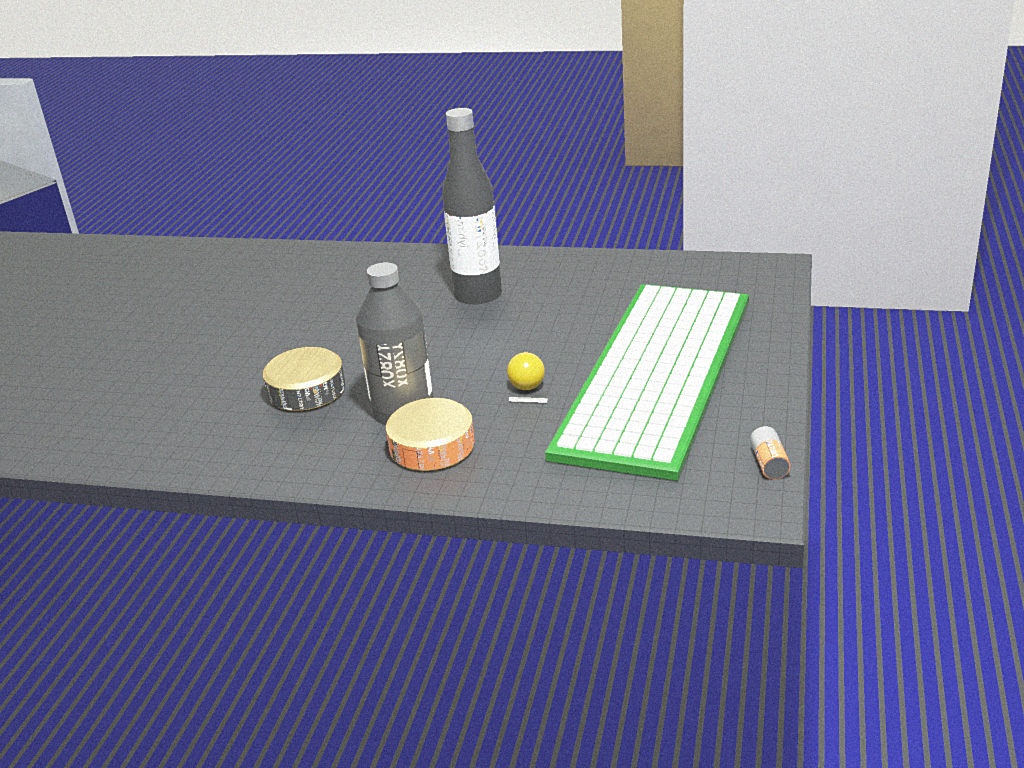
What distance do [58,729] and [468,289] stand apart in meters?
1.305

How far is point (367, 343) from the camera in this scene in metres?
1.150

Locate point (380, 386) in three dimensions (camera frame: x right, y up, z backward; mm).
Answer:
(-133, -3, -1171)

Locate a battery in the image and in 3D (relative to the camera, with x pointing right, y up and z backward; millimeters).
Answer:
(770, 453), at (237, -64, -1061)

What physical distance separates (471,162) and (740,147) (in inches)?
74.06

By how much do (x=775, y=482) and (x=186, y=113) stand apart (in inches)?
183.76

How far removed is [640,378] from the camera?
120.4 cm

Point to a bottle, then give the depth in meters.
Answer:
(392, 344), 1.142 meters

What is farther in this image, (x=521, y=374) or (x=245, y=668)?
(x=245, y=668)

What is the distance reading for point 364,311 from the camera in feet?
3.752

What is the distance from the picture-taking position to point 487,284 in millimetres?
1399

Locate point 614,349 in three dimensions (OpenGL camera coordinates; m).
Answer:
(0.112, 0.038, -1.259)

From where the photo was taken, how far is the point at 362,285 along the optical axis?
4.849ft

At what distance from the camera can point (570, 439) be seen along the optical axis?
44.08 inches

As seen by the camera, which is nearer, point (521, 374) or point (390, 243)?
point (521, 374)

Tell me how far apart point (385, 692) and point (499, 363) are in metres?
1.066

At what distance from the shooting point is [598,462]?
3.600ft

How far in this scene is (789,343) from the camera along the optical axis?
1274 mm

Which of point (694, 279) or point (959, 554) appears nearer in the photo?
point (694, 279)
